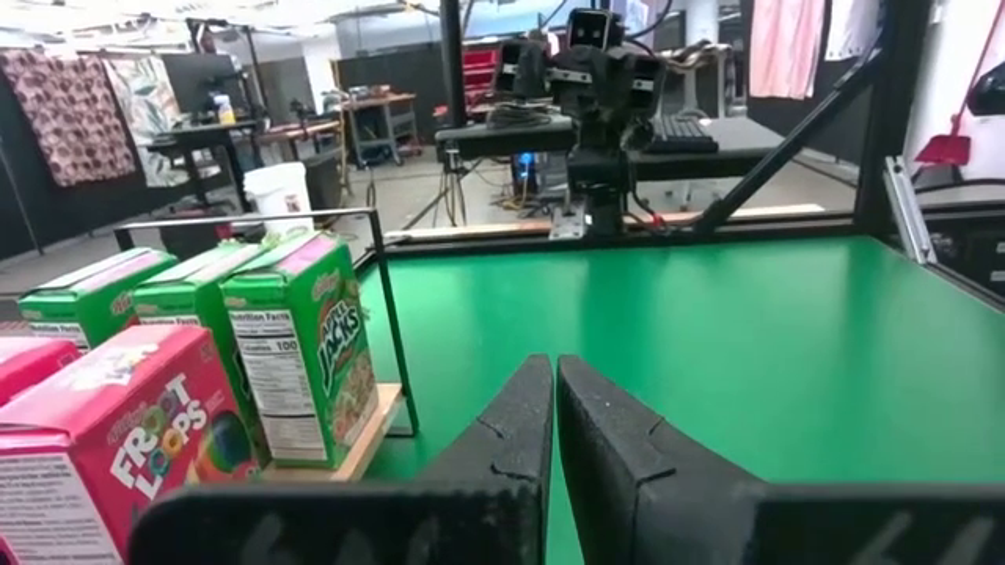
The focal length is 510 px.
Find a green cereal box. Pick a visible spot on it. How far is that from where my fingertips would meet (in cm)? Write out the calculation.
Where the fingertips would meet: pixel (554, 376), depth: about 11.0 cm
Green cereal box: pixel (291, 292), depth: about 25.8 cm
Forward = object depth - fingertip depth = 25.8 - 11.0 = 14.8 cm
Right of the fingertips: about -12.0 cm
Down from the fingertips: about -1.6 cm
Distance = sqrt(forward^2 + right^2 + down^2) = sqrt(14.8^2 + (-12.0)^2 + (-1.6)^2) = 19.1 cm
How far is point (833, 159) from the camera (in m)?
4.60
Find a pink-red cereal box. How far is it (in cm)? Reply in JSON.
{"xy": [123, 430], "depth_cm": 16.8}
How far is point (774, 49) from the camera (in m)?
5.09
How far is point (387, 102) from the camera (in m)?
5.43
